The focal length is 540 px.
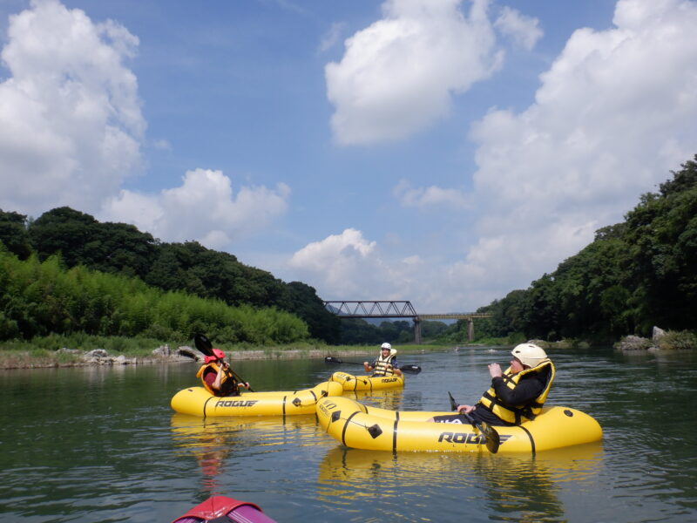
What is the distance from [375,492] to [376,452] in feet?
5.38

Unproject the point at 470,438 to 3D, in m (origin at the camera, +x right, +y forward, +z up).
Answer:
(1.64, 7.34, -2.39)

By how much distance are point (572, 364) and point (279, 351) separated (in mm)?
29018

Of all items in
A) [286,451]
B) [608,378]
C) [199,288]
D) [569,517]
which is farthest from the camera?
[199,288]

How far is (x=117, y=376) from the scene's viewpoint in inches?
830

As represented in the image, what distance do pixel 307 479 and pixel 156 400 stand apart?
870cm

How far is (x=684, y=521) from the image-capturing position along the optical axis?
489cm

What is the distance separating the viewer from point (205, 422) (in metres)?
10.6

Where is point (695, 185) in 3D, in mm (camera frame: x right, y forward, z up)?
(22941, 35875, 5037)

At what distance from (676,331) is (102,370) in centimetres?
3325

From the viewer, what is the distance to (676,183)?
146 ft

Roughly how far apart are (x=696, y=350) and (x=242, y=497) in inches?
1196

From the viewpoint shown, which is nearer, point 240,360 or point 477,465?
point 477,465

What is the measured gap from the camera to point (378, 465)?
6.93 metres

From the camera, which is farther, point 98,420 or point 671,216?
point 671,216

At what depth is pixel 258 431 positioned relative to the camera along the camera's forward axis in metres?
9.62

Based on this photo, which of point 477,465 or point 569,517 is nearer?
point 569,517

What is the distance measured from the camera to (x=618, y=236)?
63.8m

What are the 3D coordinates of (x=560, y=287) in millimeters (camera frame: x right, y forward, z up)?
(26229, 67125, -3178)

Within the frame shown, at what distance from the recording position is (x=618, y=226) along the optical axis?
214 ft

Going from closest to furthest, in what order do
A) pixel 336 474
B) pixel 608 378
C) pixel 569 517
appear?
pixel 569 517 < pixel 336 474 < pixel 608 378

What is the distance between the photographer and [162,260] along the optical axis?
5891cm

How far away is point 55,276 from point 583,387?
2998 cm
